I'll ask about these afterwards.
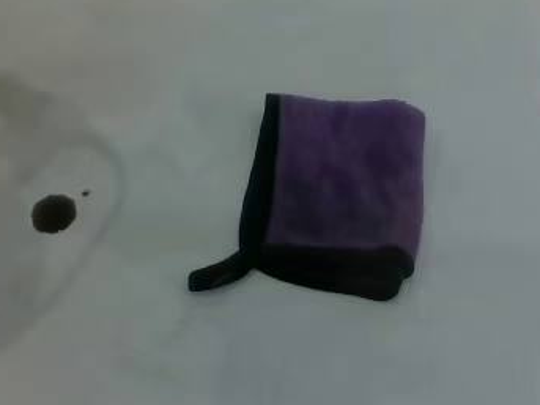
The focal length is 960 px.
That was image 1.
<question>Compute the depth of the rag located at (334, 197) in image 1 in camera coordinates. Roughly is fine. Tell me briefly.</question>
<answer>The camera is 55 cm from the rag located at (334, 197) in image 1.</answer>
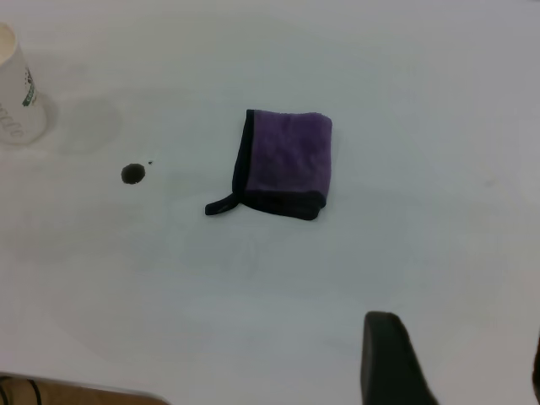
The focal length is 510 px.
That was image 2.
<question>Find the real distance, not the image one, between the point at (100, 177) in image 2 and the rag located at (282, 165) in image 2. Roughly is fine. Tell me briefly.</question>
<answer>About 20 cm apart.</answer>
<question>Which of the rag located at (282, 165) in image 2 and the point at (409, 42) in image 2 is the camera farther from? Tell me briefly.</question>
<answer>The point at (409, 42) in image 2, by depth.</answer>
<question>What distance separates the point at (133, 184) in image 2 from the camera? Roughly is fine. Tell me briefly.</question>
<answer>Approximately 57 cm.</answer>
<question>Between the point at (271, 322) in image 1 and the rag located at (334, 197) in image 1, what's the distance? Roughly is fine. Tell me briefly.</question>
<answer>~8 cm</answer>
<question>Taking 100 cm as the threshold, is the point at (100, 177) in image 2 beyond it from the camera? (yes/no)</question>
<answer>no</answer>
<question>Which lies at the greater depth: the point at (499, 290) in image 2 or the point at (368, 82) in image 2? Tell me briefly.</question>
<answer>I think the point at (368, 82) in image 2.</answer>
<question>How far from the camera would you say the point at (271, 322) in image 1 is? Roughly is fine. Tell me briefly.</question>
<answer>The depth is 53 cm.</answer>
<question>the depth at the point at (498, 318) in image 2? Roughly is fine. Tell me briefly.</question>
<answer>About 48 cm from the camera.</answer>
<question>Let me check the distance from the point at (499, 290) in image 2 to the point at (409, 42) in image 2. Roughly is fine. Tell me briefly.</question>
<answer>approx 34 cm</answer>
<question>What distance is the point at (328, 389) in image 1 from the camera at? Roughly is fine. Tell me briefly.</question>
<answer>50 cm, roughly.</answer>
